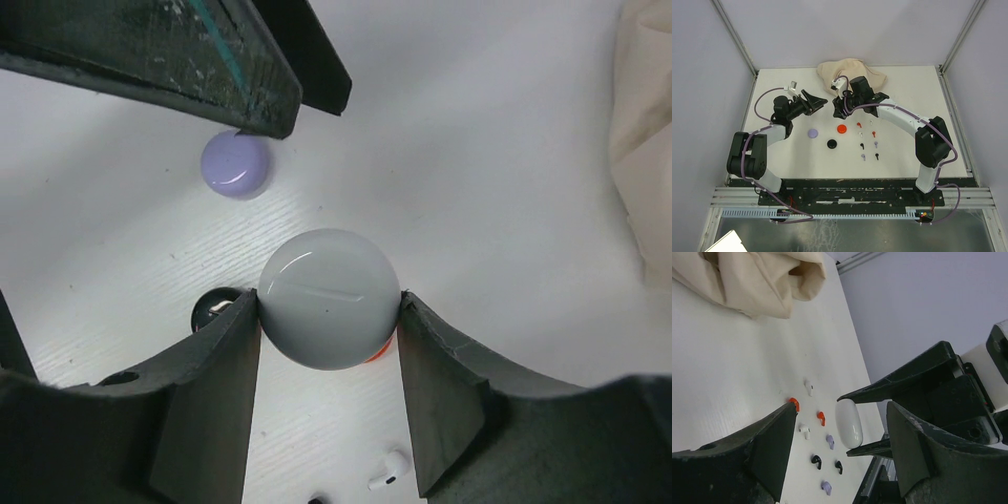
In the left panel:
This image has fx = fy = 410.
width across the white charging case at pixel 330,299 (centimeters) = 5
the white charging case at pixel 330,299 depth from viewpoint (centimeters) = 13
